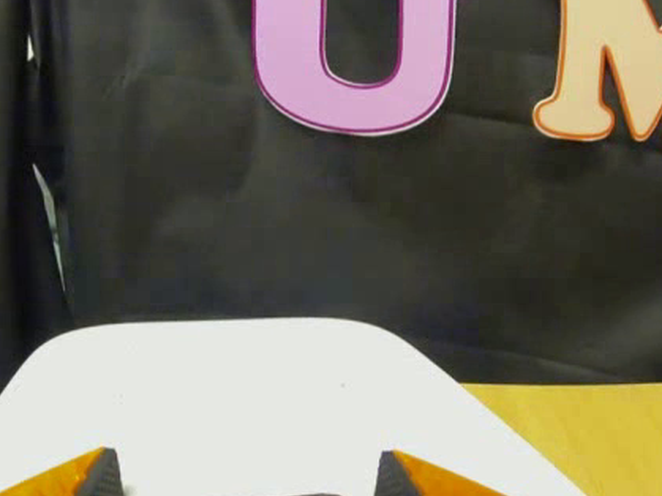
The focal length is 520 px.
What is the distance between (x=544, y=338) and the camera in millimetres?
694

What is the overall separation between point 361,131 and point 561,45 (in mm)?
281

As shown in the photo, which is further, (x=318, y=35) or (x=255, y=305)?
(x=255, y=305)

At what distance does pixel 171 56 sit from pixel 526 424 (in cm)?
67.0

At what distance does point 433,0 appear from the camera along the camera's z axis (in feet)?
1.728

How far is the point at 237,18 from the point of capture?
1.892ft

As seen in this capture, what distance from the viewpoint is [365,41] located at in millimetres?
565

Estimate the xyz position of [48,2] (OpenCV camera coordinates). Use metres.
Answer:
(-0.362, -0.379, 0.522)

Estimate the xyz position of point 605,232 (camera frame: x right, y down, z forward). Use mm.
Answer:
(373, -22, 610)

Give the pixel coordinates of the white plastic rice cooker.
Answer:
(252, 430)

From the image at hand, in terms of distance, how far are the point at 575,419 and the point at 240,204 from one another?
52.7cm

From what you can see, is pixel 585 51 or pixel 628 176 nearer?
pixel 585 51

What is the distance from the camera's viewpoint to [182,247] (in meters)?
0.676

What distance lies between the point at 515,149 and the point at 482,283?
0.208 m

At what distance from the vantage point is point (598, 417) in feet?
1.747

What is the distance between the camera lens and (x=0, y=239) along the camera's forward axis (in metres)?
0.547

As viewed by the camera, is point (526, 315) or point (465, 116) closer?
point (465, 116)

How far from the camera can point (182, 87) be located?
1.968 feet
